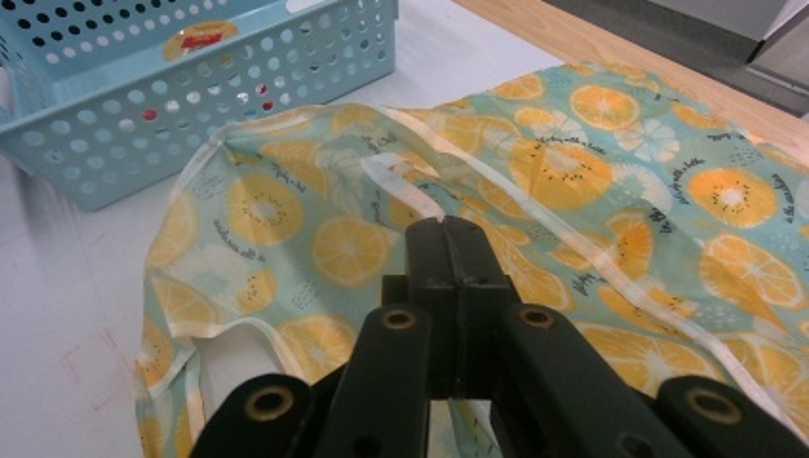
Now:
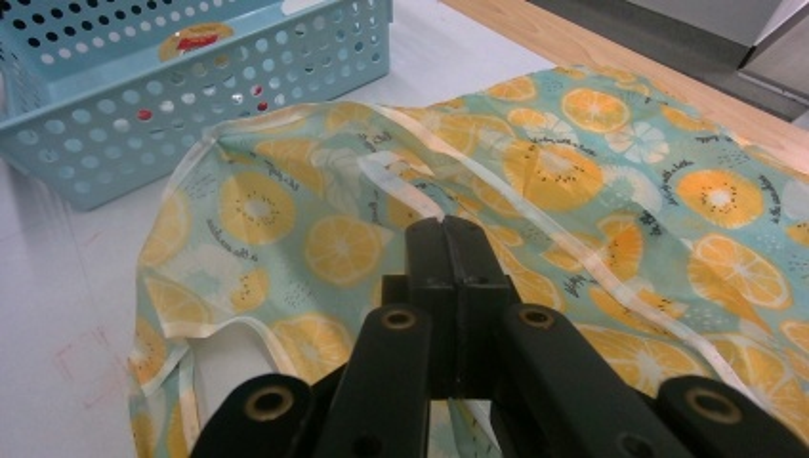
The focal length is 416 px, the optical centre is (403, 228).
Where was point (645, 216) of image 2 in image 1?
[655, 214]
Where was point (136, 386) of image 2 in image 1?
[143, 388]
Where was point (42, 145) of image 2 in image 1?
[48, 146]
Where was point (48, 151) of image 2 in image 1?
[54, 152]
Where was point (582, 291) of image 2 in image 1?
[591, 289]
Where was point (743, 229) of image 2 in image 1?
[756, 229]
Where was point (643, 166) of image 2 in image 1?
[653, 165]
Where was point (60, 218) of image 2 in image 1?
[66, 218]
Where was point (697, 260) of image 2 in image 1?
[709, 257]
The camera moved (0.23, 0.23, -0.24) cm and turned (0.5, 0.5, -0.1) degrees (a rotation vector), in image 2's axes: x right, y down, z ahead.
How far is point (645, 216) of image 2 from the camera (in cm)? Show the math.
Same point in image 1: (655, 214)
Lens distortion: small
Without the rotation = (655, 214) rotated by (-0.5, -0.5, 0.1) degrees = (650, 218)
Disparity in x = 650 - 645 = 5 px, too small to triangulate
Depth by eye ≈ 25.1 cm
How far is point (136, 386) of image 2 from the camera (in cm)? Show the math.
Same point in image 1: (143, 388)
Lens distortion: small
Without the rotation = (143, 388) rotated by (-0.5, -0.5, 0.1) degrees = (137, 393)
Disparity in y = 393 - 386 = 7 px, too small to triangulate
Depth by eye ≈ 21.6 cm
